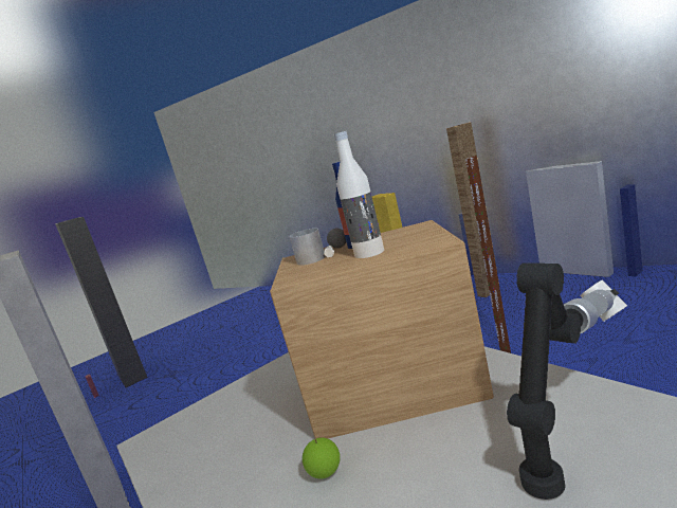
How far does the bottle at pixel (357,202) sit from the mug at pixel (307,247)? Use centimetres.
roughly 19.3cm
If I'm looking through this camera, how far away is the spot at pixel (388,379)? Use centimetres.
Somewhere near 106.5cm.
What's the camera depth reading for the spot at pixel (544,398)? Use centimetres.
76.4cm, roughly.
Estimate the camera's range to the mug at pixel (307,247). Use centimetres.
It's roughly 115.1cm from the lens.
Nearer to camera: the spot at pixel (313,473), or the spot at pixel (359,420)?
That would be the spot at pixel (313,473).
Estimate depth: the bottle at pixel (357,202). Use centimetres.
Estimated at 104.6cm.
